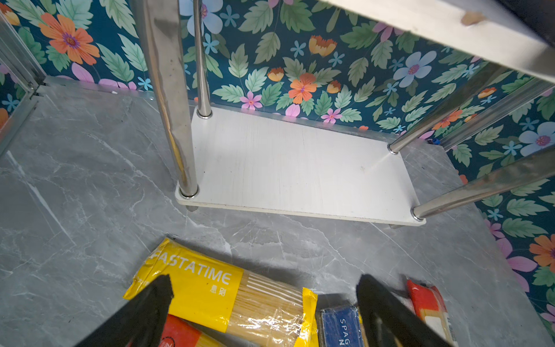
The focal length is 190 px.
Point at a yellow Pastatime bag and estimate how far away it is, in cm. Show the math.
Location: (205, 280)
Opposite edges: (141, 266), (235, 299)
Size in the image = √((235 − 141)² + (299 − 266)²) = 100 px
True size ≈ 14.3 cm
Distance = focal length × true size / size in the image = 190 × 14.3 / 100 = 27.2 cm
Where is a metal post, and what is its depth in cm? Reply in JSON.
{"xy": [157, 15], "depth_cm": 10.9}
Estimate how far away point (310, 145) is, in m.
0.423
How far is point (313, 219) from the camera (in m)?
0.419
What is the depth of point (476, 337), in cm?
39.3
